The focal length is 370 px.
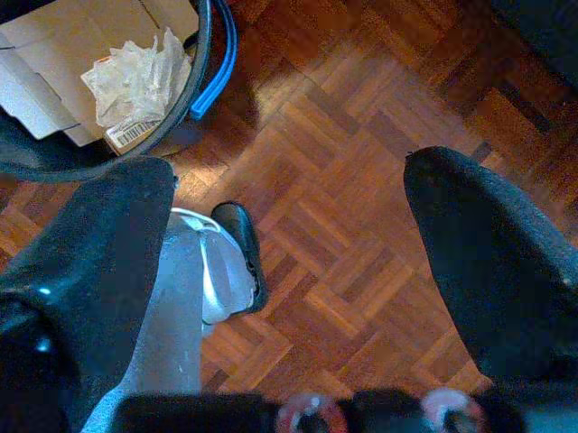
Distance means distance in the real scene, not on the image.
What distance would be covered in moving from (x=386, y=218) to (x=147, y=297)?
57.8cm

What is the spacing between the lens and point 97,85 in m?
0.46

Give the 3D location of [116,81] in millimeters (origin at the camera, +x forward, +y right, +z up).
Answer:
(451, -213, 162)

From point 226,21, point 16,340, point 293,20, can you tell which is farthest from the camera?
point 293,20

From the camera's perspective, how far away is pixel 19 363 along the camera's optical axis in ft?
0.16

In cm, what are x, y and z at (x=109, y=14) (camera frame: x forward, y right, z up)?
(44.6, -22.0, 24.2)

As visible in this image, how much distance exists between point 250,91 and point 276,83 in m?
0.05

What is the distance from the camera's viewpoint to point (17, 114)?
1.393 ft

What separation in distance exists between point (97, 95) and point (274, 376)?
1.768ft

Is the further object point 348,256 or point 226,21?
point 348,256

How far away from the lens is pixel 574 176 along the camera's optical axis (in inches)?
25.21

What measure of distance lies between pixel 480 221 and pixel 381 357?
650 millimetres

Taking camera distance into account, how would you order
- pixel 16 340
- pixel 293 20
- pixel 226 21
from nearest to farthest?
pixel 16 340, pixel 226 21, pixel 293 20

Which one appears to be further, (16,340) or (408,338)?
(408,338)

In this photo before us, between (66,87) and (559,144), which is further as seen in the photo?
(559,144)

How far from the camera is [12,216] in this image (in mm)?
612

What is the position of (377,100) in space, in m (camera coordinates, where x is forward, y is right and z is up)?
(0.612, 0.148, 0.187)

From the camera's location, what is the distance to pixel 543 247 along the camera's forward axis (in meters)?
0.06

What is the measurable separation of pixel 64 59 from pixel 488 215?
0.53m

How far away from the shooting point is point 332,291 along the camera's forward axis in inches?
25.20

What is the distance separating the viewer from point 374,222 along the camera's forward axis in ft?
2.05

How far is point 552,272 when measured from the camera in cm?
5.6

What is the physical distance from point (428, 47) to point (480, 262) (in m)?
0.63
